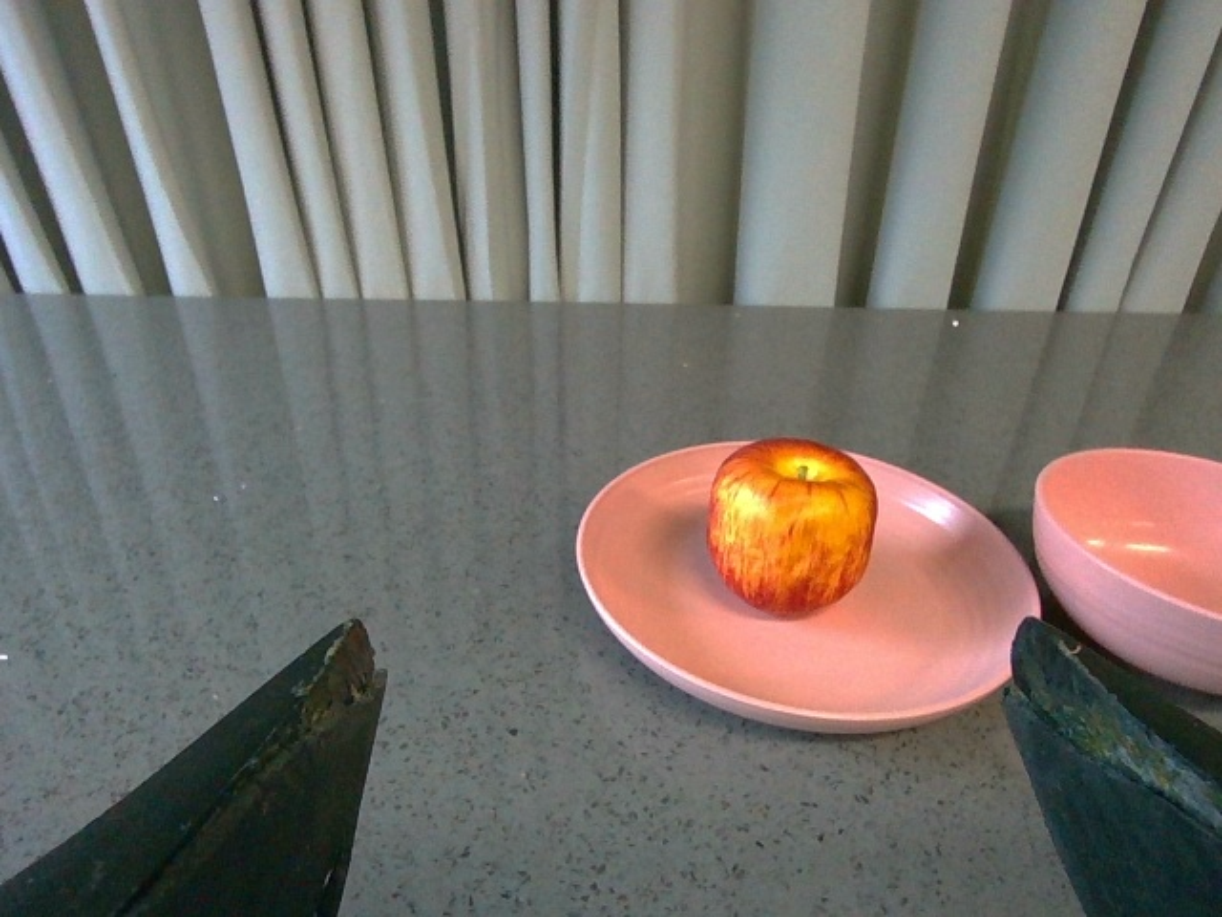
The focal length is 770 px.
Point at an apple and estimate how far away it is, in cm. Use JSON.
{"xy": [793, 526], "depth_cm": 29.4}
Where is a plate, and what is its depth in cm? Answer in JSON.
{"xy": [900, 658], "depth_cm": 30.9}
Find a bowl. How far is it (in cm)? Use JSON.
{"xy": [1140, 560], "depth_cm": 36.0}
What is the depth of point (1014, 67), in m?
0.620
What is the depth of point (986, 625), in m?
0.314
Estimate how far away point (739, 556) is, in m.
0.310
